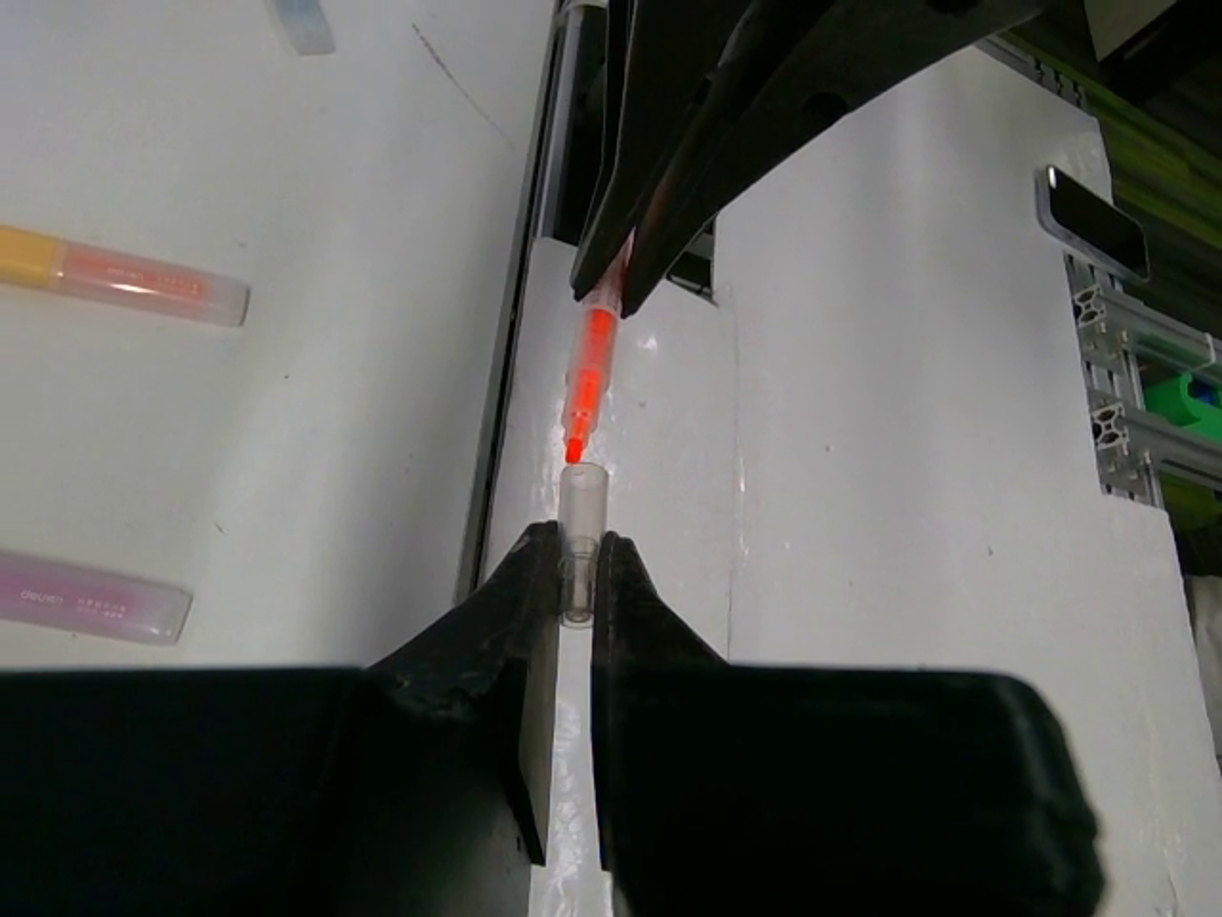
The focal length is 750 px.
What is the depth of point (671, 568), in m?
0.423
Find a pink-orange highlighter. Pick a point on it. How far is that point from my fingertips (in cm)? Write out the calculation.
Where the fingertips would meet: at (580, 549), depth ≈ 14.9 cm
Pink-orange highlighter: at (44, 262), depth ≈ 32.2 cm
Ahead = object depth - fingertip depth = 32.2 - 14.9 = 17.3 cm
Right of the fingertips ≈ -24.0 cm
Down from the fingertips ≈ -10.5 cm
Straight-line distance = sqrt(ahead^2 + right^2 + down^2) = sqrt(17.3^2 + (-24.0)^2 + (-10.5)^2) = 31.4 cm
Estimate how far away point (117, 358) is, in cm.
33.6
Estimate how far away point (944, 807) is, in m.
0.030
